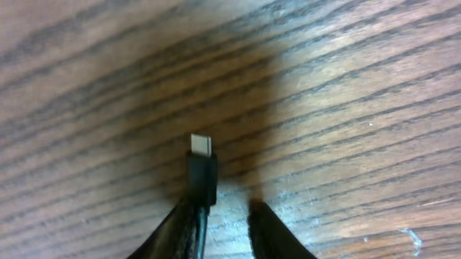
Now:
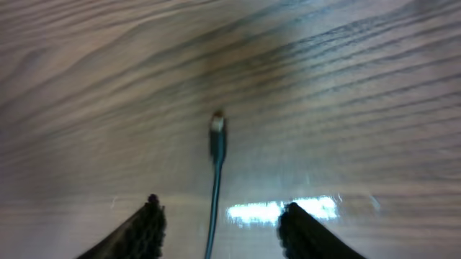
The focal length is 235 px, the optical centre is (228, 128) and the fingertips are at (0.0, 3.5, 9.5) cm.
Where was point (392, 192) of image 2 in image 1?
[436, 220]
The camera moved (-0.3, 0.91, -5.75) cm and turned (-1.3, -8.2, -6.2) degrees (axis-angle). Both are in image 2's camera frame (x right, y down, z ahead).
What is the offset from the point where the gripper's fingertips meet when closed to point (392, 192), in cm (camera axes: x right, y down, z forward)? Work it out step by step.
Same point in image 1: (436, 220)
Lens distortion: small
With the camera's turn undone = (436, 220) rotated by (1.3, 8.2, 6.2) degrees = (489, 254)
Disparity in x = 489 - 392 = 97 px
Pixels from centre = 489 - 228 = 261 px
Depth = (focal length * move right - pixels from centre * move ahead) / disparity = (235 * (-0.3) - 261 * (-5.75)) / 97 = (-70.5 - (-1500.75)) / 97 = 1430.25 / 97 = 14.7 cm
Right of the camera ≈ 10.4 cm
Down from the camera ≈ 4.1 cm
Offset = (right, down, depth) - fingertips = (10.4, 4.1, 14.7) - (0.0, 3.5, 9.5) = (10.4, 0.6, 5.2) cm
Between the fingers? no
